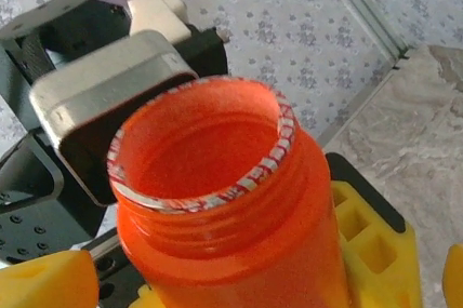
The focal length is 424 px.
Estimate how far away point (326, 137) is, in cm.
87.2
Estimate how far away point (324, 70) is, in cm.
87.1
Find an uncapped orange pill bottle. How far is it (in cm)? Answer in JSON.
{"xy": [231, 248], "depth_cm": 7.3}
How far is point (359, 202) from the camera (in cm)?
14.3
